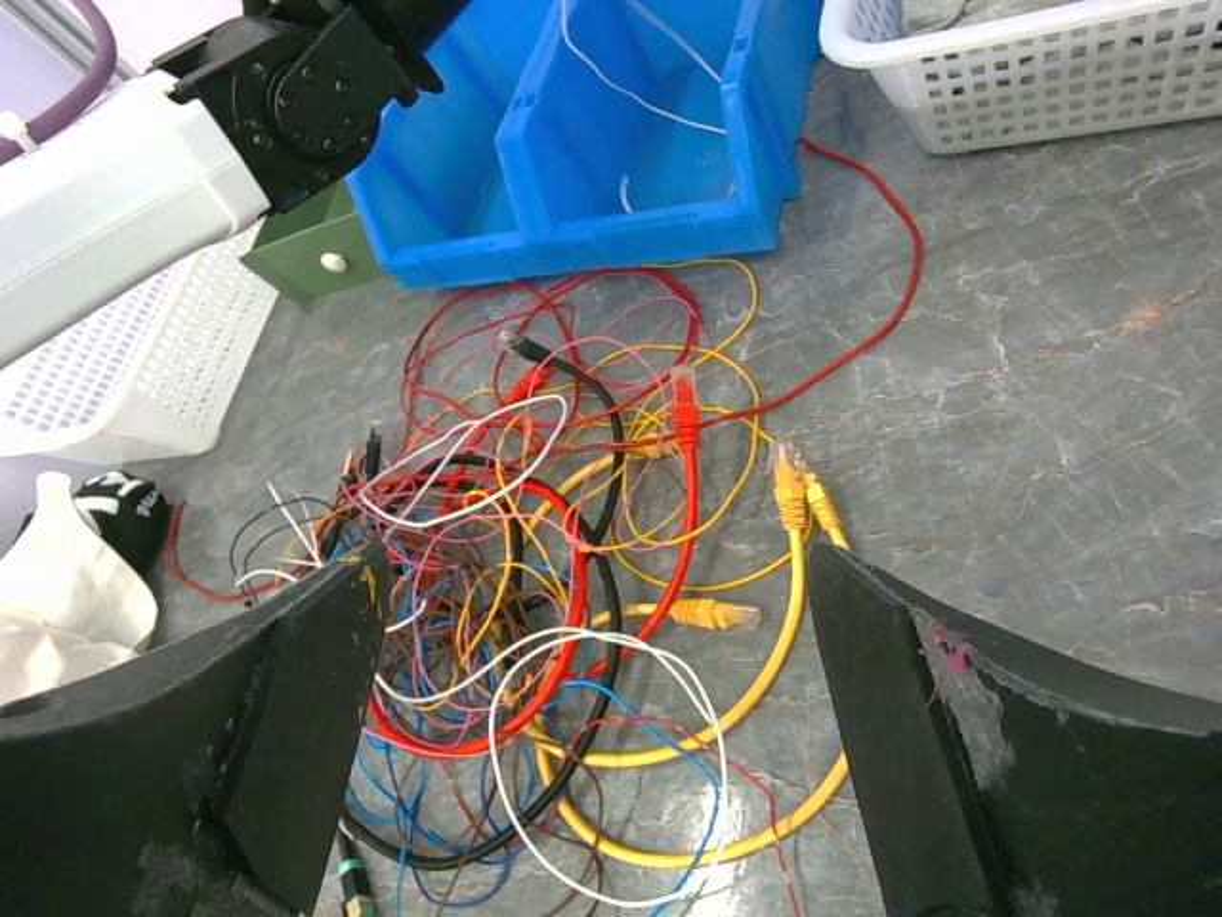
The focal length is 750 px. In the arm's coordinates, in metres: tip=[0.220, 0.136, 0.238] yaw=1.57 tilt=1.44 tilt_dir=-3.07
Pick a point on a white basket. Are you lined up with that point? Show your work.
White basket: pixel (1089, 65)
Going straight down, the gripper lands at: (848, 752)
Error right in the picture ≈ 0.176 m
Error up in the picture ≈ 0.276 m
Picture right, in the arm's axes = (cos(yaw), sin(yaw)) = (cos(1.57), sin(1.57)) = (0.001, 1.000)
Picture up, in the arm's axes = (-sin(yaw), cos(yaw)) = (-1.000, 0.001)
Move = error right × picture right + error up × picture up = 0.176 × (0.001, 1.000) + 0.276 × (-1.000, 0.001) = (-0.276, 0.176) m
New position = tip + move = (0.220, 0.136) + (-0.276, 0.176) = (-0.056, 0.312) m
Distance to move = √((-0.276)² + 0.176²) = 0.327 m
Lined up (within 0.02 m)? 0.327 ≥ 0.02, so no
